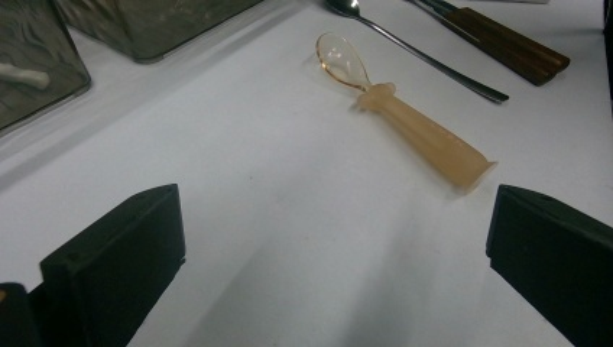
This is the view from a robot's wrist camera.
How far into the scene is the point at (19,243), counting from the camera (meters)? 0.120 m
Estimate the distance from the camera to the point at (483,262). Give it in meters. 0.136 m
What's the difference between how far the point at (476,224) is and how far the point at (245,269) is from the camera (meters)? 0.024 m
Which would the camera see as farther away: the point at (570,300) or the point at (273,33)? the point at (273,33)
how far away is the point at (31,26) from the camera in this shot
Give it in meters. 0.140 m
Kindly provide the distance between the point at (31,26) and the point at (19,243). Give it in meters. 0.096 m
